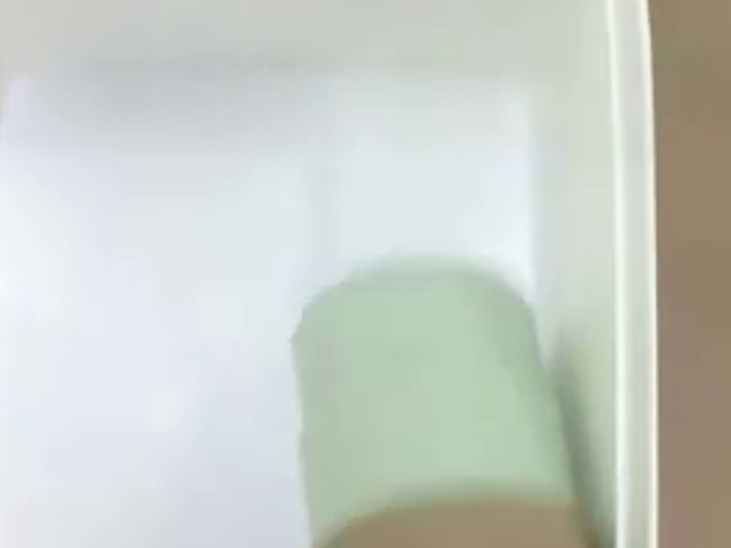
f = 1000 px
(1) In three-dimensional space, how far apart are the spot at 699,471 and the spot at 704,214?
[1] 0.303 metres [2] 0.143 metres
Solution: [2] 0.143 metres
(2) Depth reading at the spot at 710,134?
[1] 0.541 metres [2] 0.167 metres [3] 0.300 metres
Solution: [1] 0.541 metres
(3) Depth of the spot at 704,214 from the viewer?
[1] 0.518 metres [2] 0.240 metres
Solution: [1] 0.518 metres
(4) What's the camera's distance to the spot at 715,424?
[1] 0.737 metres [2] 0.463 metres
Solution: [2] 0.463 metres
